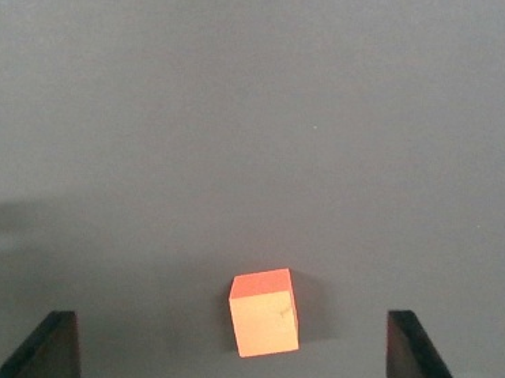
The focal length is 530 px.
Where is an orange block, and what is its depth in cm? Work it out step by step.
Pixel: (260, 297)
Endpoints: (257, 274), (270, 353)
Size in the image = √((270 - 257)² + (353 - 274)²) = 80 px
Actual size ≈ 8.0 cm
Distance = focal length × actual size / size in the image = 530 × 8.0 / 80 = 53.0 cm
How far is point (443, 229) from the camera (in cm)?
56.0
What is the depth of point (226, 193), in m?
0.567
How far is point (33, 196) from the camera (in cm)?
57.8
